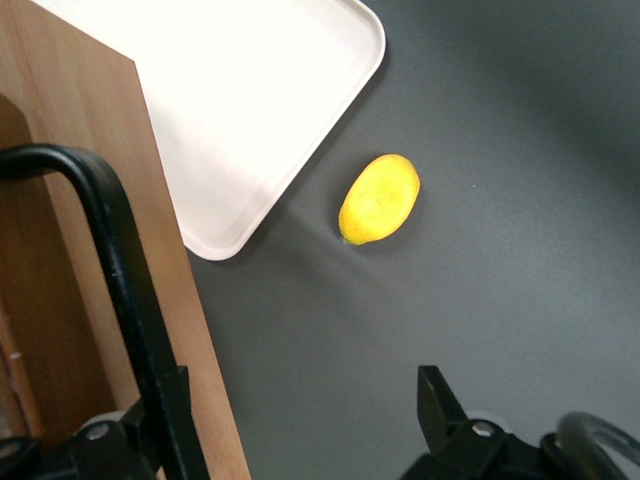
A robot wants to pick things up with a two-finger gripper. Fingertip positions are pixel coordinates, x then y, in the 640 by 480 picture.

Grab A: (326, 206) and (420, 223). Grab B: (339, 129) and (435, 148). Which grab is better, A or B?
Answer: A

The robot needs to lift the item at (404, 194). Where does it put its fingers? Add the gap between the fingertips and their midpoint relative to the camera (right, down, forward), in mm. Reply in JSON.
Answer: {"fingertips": [[342, 180], [413, 222]], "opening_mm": 74, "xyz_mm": [48, -35, 347]}

